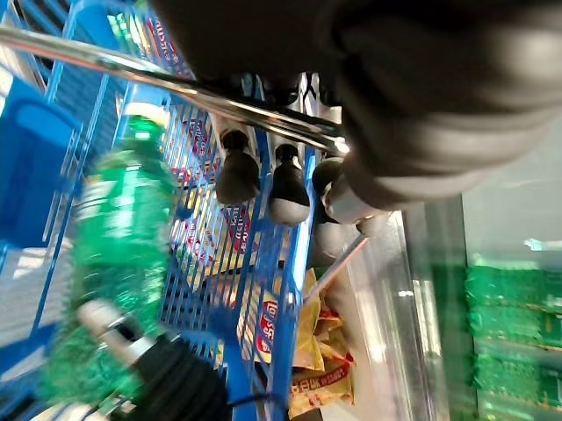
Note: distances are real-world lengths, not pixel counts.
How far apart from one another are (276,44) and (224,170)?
62 millimetres

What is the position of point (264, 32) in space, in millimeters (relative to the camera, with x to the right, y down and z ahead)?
(-5, -45, 64)

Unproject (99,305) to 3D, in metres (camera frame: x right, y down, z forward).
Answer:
(-0.116, 0.049, 0.171)

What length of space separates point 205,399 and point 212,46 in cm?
19.4

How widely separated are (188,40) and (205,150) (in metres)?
0.340

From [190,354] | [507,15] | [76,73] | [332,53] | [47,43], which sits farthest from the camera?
[76,73]

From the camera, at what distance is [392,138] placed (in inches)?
2.38

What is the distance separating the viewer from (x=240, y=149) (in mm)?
124

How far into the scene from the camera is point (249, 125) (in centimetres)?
11.6

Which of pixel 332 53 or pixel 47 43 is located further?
pixel 47 43

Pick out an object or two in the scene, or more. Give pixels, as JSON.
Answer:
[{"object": "green bottle", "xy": [119, 236]}]

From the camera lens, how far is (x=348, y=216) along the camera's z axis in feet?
0.336

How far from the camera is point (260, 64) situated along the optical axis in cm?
7.7

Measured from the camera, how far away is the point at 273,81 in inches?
3.87

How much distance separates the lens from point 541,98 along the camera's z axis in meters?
0.045

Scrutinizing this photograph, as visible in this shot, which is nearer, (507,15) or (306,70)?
(507,15)

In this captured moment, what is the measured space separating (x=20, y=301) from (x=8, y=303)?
1.0cm

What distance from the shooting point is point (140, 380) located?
16.6 centimetres
